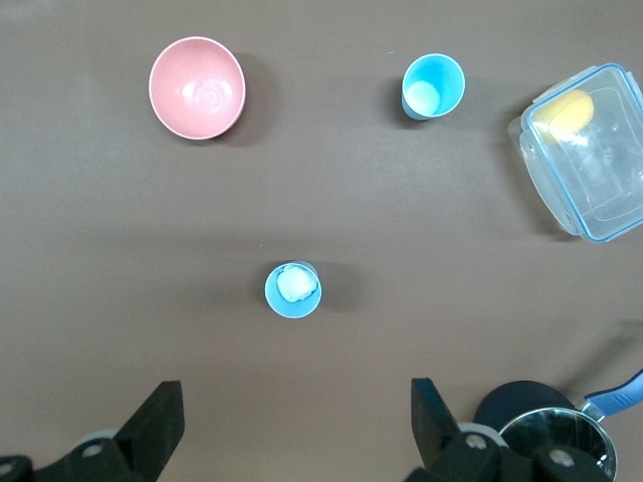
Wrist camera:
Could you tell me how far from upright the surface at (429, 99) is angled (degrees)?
88
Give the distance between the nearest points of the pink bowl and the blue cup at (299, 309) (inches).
8.3
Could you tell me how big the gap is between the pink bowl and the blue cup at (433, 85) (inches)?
8.5
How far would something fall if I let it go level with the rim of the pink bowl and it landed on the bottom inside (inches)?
1.5
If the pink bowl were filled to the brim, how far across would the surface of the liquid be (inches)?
4.8
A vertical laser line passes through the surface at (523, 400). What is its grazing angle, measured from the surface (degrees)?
3
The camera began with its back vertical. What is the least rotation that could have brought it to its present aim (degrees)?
82
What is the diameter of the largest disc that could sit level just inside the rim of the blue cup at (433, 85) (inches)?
2.6
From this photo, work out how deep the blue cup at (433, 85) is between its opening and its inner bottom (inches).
2.9
